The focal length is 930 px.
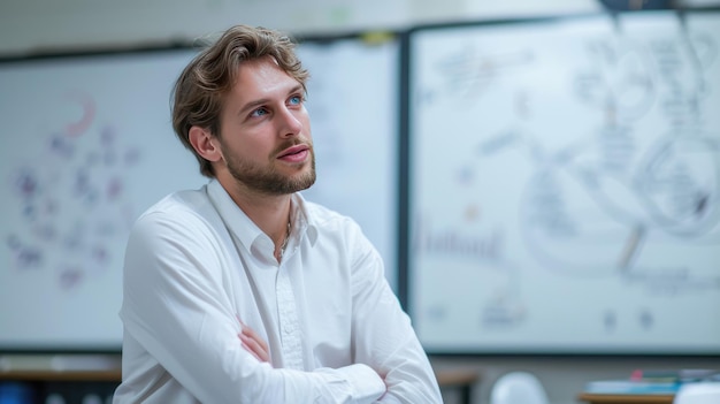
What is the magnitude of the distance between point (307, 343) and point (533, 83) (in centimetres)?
200

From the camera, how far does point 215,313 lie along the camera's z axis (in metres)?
1.55

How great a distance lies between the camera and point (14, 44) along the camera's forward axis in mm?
4211

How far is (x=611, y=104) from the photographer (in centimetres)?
337

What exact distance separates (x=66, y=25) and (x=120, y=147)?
670 millimetres

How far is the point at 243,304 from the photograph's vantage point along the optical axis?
5.54ft

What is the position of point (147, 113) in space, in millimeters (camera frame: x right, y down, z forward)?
(-894, -373, 3904)

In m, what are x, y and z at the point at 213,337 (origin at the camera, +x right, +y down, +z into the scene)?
(-0.24, 0.22, 1.52)

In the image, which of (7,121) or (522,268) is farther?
(7,121)

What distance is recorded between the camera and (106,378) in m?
3.52

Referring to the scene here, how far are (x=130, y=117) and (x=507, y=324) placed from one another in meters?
1.79

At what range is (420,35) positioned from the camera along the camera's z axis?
3602 mm

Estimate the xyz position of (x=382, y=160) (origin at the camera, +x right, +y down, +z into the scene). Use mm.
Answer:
(87, -160, 3584)

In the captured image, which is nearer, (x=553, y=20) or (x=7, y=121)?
(x=553, y=20)

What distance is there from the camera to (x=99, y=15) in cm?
410

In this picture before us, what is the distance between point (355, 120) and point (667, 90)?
1.16 metres

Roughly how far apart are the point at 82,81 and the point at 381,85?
134 centimetres

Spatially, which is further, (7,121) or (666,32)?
(7,121)

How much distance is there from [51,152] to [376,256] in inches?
98.6

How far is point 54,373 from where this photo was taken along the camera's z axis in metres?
3.58

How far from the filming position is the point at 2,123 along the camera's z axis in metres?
4.08
